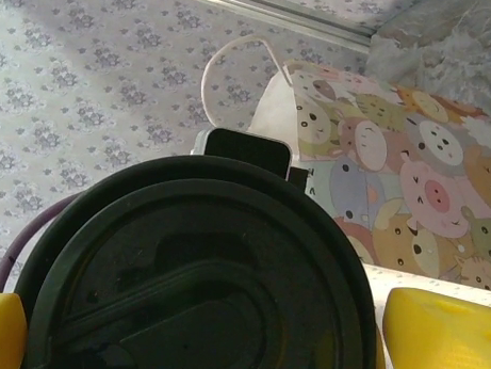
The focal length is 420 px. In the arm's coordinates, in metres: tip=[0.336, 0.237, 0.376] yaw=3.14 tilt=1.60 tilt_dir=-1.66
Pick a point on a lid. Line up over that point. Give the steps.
Lid: pixel (193, 283)
Going straight down, the gripper lands at: (205, 310)
Error right in the picture ≈ 0.006 m, after correcting for the viewing angle (in raw pixels, the point is left of the landing spot)
Error up in the picture ≈ 0.000 m
Picture right, in the arm's axes = (cos(yaw), sin(yaw)) = (cos(3.14), sin(3.14)) = (-1.000, 0.002)
Picture up, in the arm's axes = (-sin(yaw), cos(yaw)) = (-0.002, -1.000)
Move = error right × picture right + error up × picture up = 0.006 × (-1.000, 0.002) + 0.000 × (-0.002, -1.000) = (-0.006, 0.000) m
Goal = tip + move = (0.336, 0.237) + (-0.006, 0.000) = (0.330, 0.237) m
Length of the move = √((-0.006)² + 0.000²) = 0.006 m
Lined up before moving (within 0.02 m)? 0.006 < 0.02, so yes
